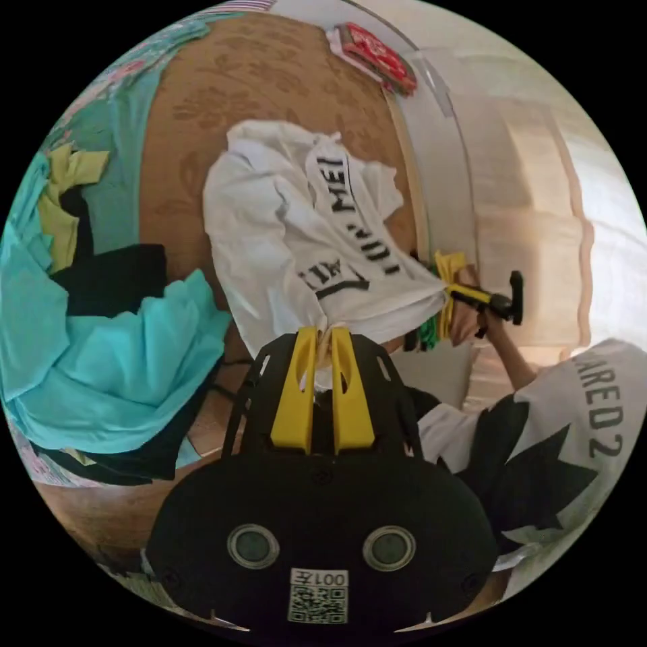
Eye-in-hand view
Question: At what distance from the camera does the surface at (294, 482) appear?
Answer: 4.5 centimetres.

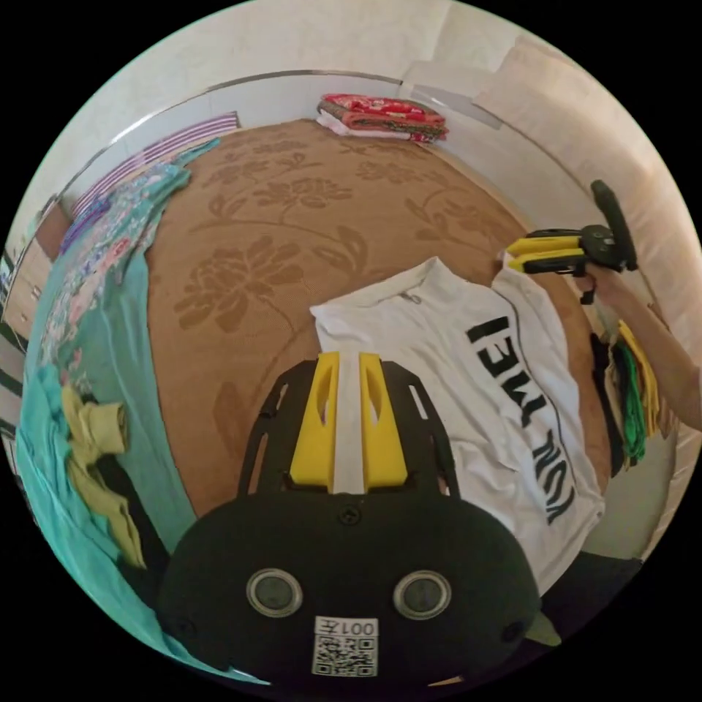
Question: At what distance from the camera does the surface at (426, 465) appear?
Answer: 6.5 centimetres.

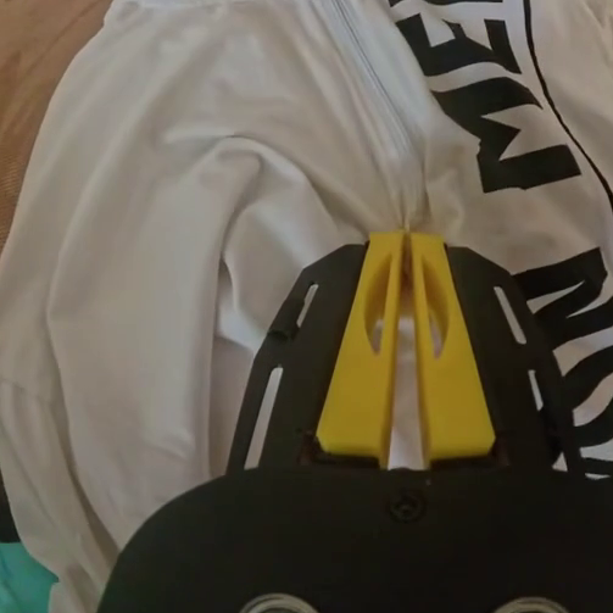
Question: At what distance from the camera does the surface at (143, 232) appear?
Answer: 17.3 centimetres.

